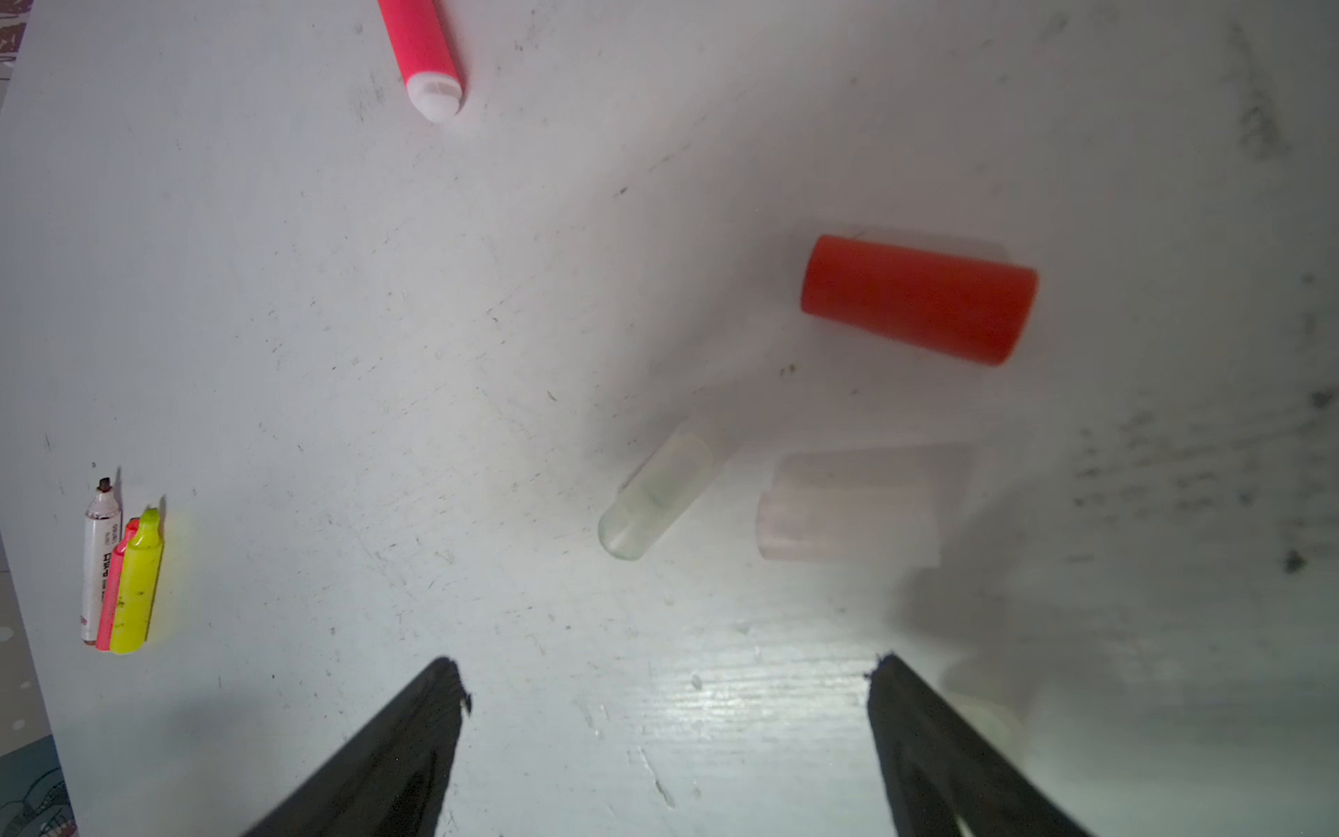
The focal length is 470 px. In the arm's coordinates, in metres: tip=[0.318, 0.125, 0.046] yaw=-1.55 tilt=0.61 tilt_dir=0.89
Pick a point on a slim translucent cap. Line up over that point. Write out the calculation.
Slim translucent cap: at (656, 496)
Where the gripper would land: (723, 603)
Offset right in the image ≈ -0.019 m
Offset up in the image ≈ 0.024 m
Image right, in the arm's axes = (cos(yaw), sin(yaw)) = (cos(-1.55), sin(-1.55)) = (0.021, -1.000)
Image up, in the arm's axes = (-sin(yaw), cos(yaw)) = (1.000, 0.021)
Move = offset right × image right + offset up × image up = -0.019 × (0.021, -1.000) + 0.024 × (1.000, 0.021) = (0.024, 0.020) m
Target = tip + move = (0.318, 0.125) + (0.024, 0.020) = (0.342, 0.145) m
Distance to move = √(0.024² + 0.020²) = 0.031 m
Already lined up (within 0.02 m)? 0.031 ≥ 0.02, so no
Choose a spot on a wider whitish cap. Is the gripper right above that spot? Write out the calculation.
Wider whitish cap: at (855, 508)
Where the gripper would land: (723, 603)
Offset right in the image ≈ 0.032 m
Offset up in the image ≈ 0.028 m
Image right, in the arm's axes = (cos(yaw), sin(yaw)) = (cos(-1.55), sin(-1.55)) = (0.021, -1.000)
Image up, in the arm's axes = (-sin(yaw), cos(yaw)) = (1.000, 0.021)
Move = offset right × image right + offset up × image up = 0.032 × (0.021, -1.000) + 0.028 × (1.000, 0.021) = (0.029, -0.031) m
Target = tip + move = (0.318, 0.125) + (0.029, -0.031) = (0.347, 0.094) m
Distance to move = √(0.029² + (-0.031)²) = 0.042 m
Lined up (within 0.02 m)? 0.042 ≥ 0.02, so no
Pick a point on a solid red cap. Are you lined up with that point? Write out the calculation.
Solid red cap: at (921, 297)
Where the gripper would land: (723, 603)
Offset right in the image ≈ 0.043 m
Offset up in the image ≈ 0.070 m
Image right, in the arm's axes = (cos(yaw), sin(yaw)) = (cos(-1.55), sin(-1.55)) = (0.021, -1.000)
Image up, in the arm's axes = (-sin(yaw), cos(yaw)) = (1.000, 0.021)
Move = offset right × image right + offset up × image up = 0.043 × (0.021, -1.000) + 0.070 × (1.000, 0.021) = (0.071, -0.042) m
Target = tip + move = (0.318, 0.125) + (0.071, -0.042) = (0.389, 0.083) m
Distance to move = √(0.071² + (-0.042)²) = 0.082 m
Lined up (within 0.02 m)? 0.082 ≥ 0.02, so no
